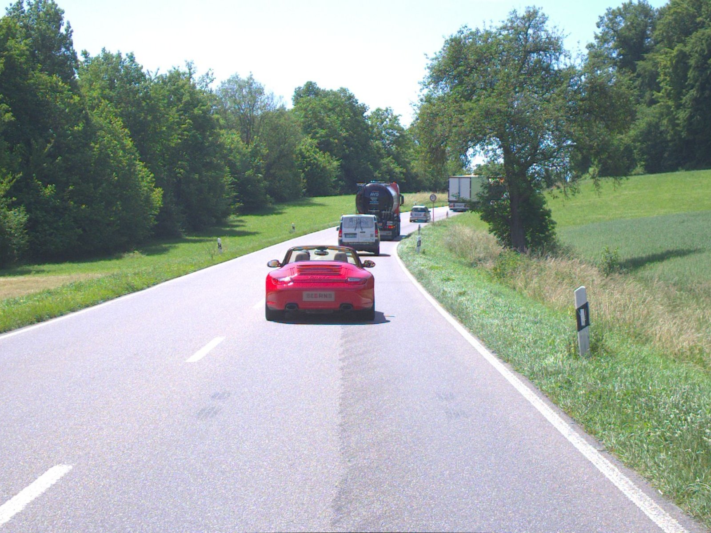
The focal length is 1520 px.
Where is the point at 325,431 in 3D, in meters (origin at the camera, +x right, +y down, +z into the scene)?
(-0.24, 1.28, 11.91)

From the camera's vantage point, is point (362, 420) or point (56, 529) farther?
point (362, 420)

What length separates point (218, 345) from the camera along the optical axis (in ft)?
66.7

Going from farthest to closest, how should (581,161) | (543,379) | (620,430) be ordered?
(581,161) > (543,379) > (620,430)

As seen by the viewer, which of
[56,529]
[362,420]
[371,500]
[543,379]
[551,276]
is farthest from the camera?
[551,276]

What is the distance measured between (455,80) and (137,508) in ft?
196

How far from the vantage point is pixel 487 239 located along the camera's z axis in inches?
2969

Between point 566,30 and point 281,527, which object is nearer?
point 281,527

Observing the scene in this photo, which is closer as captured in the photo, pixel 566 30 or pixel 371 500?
pixel 371 500

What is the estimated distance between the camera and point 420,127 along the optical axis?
2595 inches

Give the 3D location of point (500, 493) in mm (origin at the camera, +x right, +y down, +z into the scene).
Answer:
(859, 1340, 9039)

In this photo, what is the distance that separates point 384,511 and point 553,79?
57.7m

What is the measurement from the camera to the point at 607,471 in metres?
9.97

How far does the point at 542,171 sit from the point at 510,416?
52.7 m

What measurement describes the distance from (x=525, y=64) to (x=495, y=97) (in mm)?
4580

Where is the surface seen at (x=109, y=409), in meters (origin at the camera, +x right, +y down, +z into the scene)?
(-2.14, 1.24, 13.24)

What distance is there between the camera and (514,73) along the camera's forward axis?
200 feet

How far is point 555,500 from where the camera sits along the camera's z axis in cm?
905

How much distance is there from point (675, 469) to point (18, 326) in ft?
56.4

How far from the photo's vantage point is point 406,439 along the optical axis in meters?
11.4

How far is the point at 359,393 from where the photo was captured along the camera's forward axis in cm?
1465

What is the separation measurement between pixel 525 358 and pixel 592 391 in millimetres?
3395

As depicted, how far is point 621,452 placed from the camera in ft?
34.9
